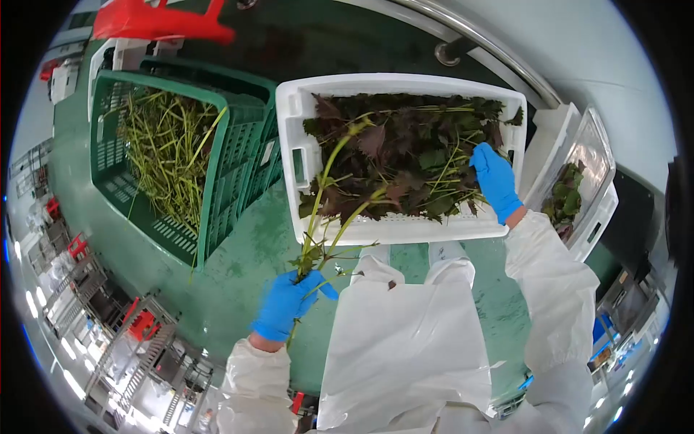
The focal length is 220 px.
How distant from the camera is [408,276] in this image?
1.089 metres

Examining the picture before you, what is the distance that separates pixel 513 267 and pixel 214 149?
0.538 m

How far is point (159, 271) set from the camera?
4.605 feet

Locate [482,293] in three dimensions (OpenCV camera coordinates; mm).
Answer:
(859, 506, 1137)

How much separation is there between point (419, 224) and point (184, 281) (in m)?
1.729

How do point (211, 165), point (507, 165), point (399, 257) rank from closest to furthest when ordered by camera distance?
point (507, 165)
point (211, 165)
point (399, 257)

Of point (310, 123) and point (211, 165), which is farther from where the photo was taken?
point (310, 123)

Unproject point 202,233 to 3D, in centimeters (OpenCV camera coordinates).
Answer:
(-28.8, 4.2, 38.3)

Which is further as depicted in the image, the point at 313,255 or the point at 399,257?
the point at 399,257

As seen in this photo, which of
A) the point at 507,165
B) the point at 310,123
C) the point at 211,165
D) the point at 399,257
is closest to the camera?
the point at 507,165

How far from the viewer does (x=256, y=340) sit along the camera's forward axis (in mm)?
279

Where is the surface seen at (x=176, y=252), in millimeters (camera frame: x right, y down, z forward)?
(-433, 101, 444)

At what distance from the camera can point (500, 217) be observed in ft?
1.025

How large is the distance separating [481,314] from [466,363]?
1.162 metres

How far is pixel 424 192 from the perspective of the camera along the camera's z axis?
1.873 feet

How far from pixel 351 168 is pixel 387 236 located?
0.650 feet

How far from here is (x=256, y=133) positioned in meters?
0.461

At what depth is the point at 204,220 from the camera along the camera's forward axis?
37.2 centimetres

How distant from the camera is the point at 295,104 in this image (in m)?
0.424

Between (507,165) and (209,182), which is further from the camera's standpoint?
(209,182)

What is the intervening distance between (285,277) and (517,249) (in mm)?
372

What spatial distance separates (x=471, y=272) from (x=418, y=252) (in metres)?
0.392

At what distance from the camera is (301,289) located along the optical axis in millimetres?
309
